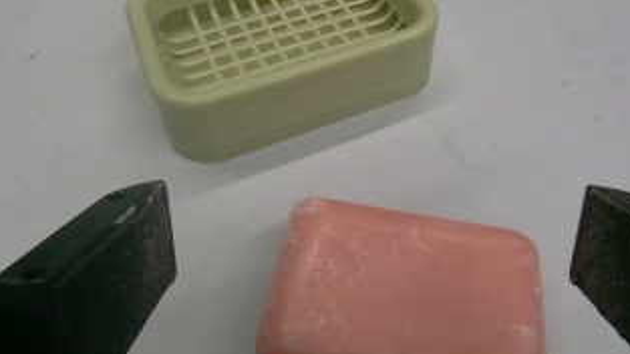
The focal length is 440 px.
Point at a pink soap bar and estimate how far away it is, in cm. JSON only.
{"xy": [403, 320], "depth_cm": 11.5}
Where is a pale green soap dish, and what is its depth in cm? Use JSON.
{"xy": [284, 35], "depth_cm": 19.7}
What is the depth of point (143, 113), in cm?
19.4
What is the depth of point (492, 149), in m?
0.182
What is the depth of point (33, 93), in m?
0.201
